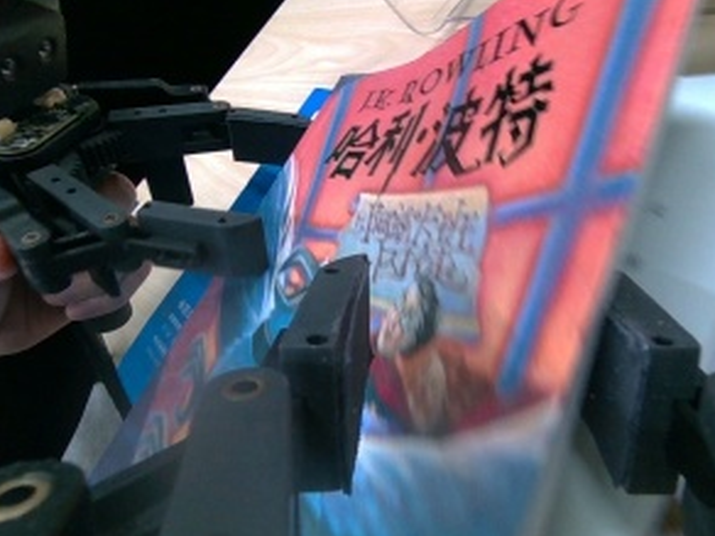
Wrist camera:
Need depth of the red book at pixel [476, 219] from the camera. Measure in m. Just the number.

0.101

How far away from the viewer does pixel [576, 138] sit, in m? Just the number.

0.084

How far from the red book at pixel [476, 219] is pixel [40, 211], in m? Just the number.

0.167

